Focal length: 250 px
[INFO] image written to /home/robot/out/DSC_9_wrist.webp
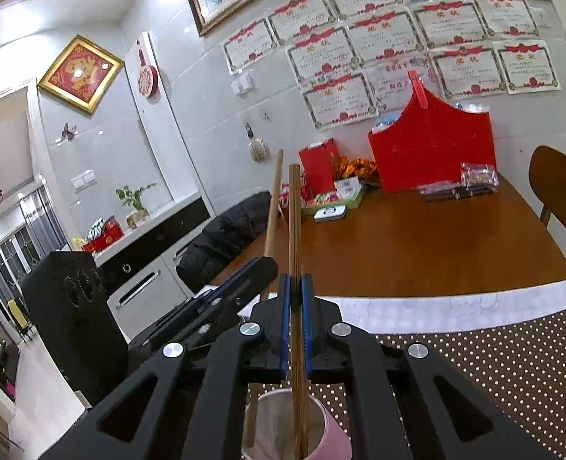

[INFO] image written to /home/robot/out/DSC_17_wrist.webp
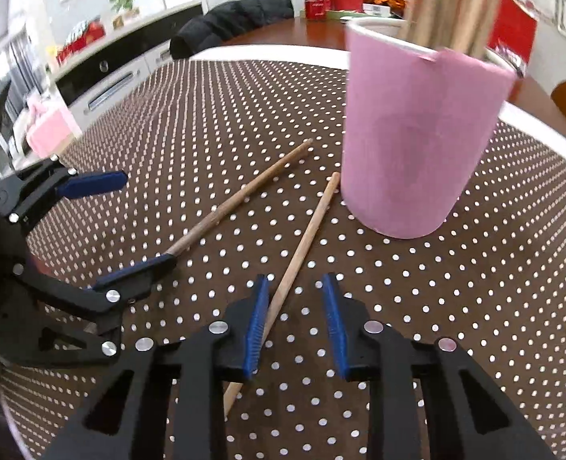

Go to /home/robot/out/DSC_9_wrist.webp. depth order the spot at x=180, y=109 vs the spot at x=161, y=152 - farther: spot at x=161, y=152
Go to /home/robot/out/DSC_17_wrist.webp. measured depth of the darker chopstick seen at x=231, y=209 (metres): 0.166
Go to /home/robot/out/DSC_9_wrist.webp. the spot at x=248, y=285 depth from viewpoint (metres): 0.147
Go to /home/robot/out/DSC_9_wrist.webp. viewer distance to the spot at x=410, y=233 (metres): 0.512
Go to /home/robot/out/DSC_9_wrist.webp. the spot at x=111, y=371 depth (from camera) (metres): 0.087
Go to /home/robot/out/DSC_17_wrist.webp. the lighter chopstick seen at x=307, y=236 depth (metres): 0.144
